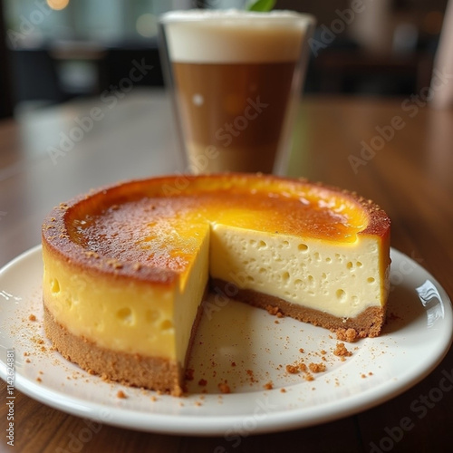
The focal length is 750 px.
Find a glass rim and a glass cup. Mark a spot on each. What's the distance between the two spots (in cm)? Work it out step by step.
Glass rim: at (235, 16), depth ≈ 42.5 cm
Glass cup: at (236, 86), depth ≈ 43.5 cm
Gap across the image ≈ 3.8 cm
Depth gap = 43.5 - 42.5 = 1.0 cm
Total distance = √(gap across the image² + depth gap²) = √(3.8² + 1.0²) = 3.9 cm
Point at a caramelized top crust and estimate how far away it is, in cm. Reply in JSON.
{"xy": [187, 215], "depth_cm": 35.5}
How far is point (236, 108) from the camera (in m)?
0.439
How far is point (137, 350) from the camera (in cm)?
28.0
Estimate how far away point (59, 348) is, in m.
0.293
